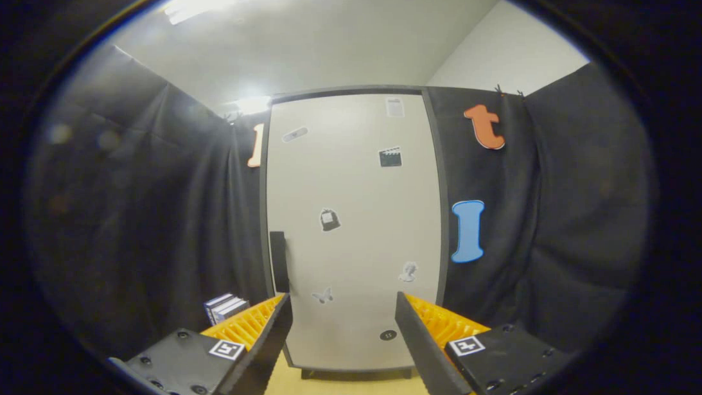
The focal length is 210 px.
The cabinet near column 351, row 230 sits three hundred eighty-three millimetres from the camera.
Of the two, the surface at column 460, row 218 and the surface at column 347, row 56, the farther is the surface at column 347, row 56.
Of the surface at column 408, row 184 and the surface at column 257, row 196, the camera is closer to the surface at column 408, row 184.
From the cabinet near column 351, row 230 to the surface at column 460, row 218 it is six hundred forty-seven millimetres.
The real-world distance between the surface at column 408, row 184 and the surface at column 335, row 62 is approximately two thousand eighty-three millimetres.
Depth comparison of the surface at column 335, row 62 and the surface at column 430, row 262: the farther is the surface at column 335, row 62.
